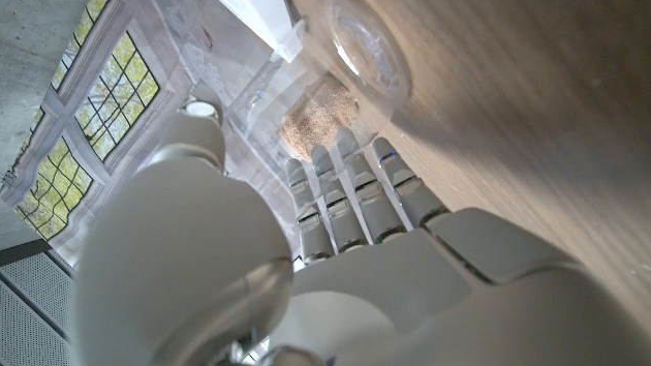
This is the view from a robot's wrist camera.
I need to know which of the point at (x=397, y=32) and the point at (x=423, y=103) is farther from the camera.
Answer:
the point at (x=423, y=103)
Estimate depth: the point at (x=377, y=42). I need it in inches. Roughly is fine.
Answer:
4 inches
How far is the point at (x=426, y=115) from where the picture was taken? I need it in inches. Roughly is fine.
Answer:
5 inches
Estimate depth: the point at (x=141, y=149). I need it in inches. Roughly is fine.
Answer:
26 inches
What's the spatial distance between the point at (x=141, y=149) and the point at (x=537, y=75)? I need it in inches. Roughly is fine.
Answer:
33 inches
Can you estimate how far the point at (x=570, y=119) is from the point at (x=426, y=115)? I need it in inches. Roughly is fine.
Answer:
3 inches
